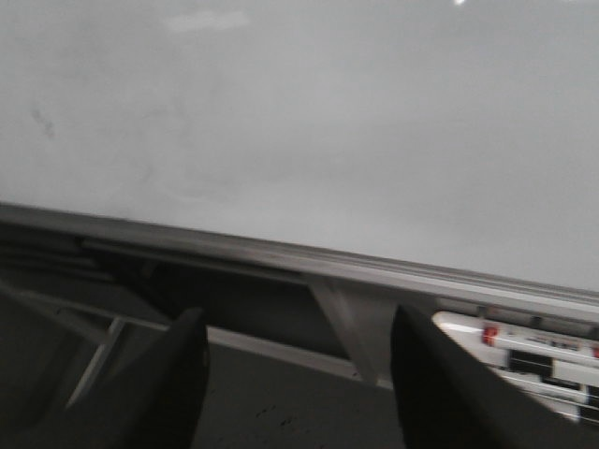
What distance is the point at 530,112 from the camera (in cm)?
22.0

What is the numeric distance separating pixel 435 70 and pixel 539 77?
0.153 ft

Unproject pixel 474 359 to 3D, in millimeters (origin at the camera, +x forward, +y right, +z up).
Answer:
(87, 32, -27)

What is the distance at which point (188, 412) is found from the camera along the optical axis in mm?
96

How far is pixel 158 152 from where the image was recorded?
32.6cm

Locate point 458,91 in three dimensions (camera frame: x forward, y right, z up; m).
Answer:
(0.228, 0.077, 0.061)

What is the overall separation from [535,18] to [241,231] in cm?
21.5

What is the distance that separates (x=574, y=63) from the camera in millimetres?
204

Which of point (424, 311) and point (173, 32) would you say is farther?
point (424, 311)

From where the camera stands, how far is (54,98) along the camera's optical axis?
344 mm

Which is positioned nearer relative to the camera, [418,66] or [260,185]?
[418,66]

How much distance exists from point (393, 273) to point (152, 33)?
0.211 meters

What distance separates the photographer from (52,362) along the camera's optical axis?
123.7 centimetres

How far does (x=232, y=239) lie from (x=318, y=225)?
71 millimetres

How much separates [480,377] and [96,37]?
0.315 metres

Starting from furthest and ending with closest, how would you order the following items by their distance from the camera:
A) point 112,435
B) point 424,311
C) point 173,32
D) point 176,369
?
point 424,311, point 173,32, point 176,369, point 112,435

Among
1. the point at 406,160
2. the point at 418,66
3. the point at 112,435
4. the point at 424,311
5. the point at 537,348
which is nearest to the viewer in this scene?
the point at 112,435

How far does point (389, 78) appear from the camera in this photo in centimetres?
23.9

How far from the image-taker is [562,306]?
25.2 cm

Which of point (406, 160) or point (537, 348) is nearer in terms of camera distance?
point (406, 160)

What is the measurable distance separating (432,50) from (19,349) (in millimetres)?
1268

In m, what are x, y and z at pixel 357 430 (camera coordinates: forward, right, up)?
(1.024, 0.119, -0.479)

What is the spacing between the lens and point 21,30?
32.7 centimetres
